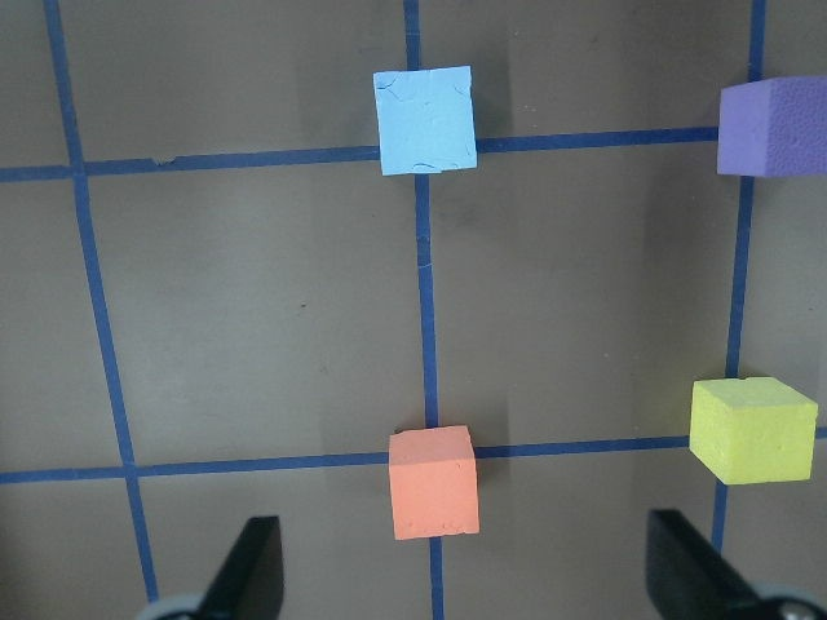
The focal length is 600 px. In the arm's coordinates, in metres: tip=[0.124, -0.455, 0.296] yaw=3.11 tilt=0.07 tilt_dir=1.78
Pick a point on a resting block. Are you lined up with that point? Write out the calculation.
Resting block: at (753, 425)
Spot straight below the gripper: (427, 319)
Error right in the picture ≈ 0.223 m
Error up in the picture ≈ -0.070 m
Picture right, in the arm's axes = (cos(yaw), sin(yaw)) = (cos(3.11), sin(3.11)) = (-1.000, 0.032)
Picture up, in the arm's axes = (-sin(yaw), cos(yaw)) = (-0.032, -1.000)
Move = error right × picture right + error up × picture up = 0.223 × (-1.000, 0.032) + (-0.070) × (-0.032, -1.000) = (-0.221, 0.077) m
New position = tip + move = (0.124, -0.455) + (-0.221, 0.077) = (-0.097, -0.378) m
Distance to move = √((-0.221)² + 0.077²) = 0.234 m
Lined up (within 0.02 m)? 0.234 ≥ 0.02, so no
